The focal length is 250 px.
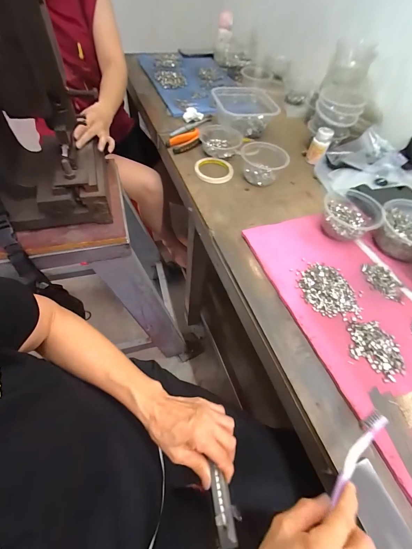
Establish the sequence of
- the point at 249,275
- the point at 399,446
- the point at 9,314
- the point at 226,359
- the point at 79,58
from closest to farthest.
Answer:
the point at 9,314
the point at 399,446
the point at 249,275
the point at 79,58
the point at 226,359

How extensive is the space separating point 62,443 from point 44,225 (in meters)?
0.451

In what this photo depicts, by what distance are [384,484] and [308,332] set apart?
0.650ft

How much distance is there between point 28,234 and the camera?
51.4 cm

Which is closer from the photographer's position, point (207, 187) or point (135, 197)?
point (207, 187)

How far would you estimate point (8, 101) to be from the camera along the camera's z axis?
38.0cm

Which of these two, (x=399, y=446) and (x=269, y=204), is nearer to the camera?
(x=399, y=446)

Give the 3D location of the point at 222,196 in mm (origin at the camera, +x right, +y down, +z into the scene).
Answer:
(39, -183, 583)

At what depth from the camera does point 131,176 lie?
2.603 feet

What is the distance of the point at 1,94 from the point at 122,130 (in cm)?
67.8

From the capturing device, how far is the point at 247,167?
24.50 inches

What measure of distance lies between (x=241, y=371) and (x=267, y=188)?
83.3cm

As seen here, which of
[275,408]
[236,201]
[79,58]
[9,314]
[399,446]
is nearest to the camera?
[9,314]

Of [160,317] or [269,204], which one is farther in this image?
[160,317]

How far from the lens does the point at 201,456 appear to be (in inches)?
12.80

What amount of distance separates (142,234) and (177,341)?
43.1 centimetres

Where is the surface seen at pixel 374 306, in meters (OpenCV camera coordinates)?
(0.295, 0.056, 0.436)

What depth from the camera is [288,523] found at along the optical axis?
24.1 centimetres

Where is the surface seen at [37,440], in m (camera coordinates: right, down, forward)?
(-0.132, 0.130, 0.196)

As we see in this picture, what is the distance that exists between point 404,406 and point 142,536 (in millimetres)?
407

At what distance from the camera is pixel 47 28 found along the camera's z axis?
359 millimetres

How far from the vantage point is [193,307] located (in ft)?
3.290

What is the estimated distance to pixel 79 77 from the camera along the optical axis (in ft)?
2.422
